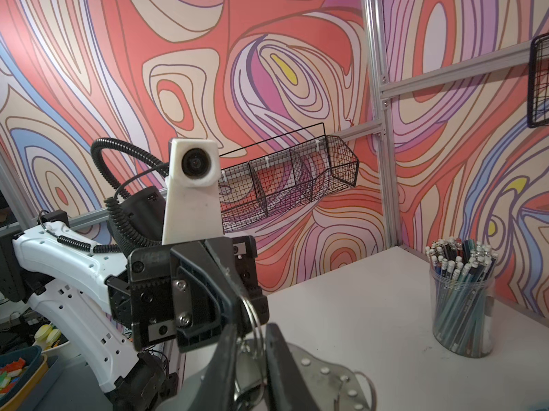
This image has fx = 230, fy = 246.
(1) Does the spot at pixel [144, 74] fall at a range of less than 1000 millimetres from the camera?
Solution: yes
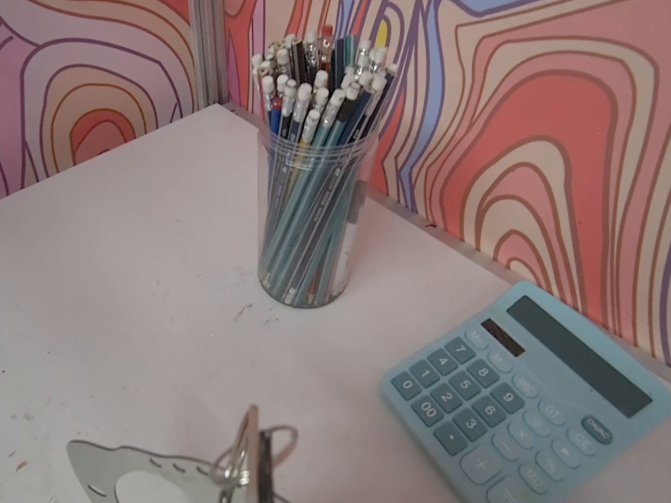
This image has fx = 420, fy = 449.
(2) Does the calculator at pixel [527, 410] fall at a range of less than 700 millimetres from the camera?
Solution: yes
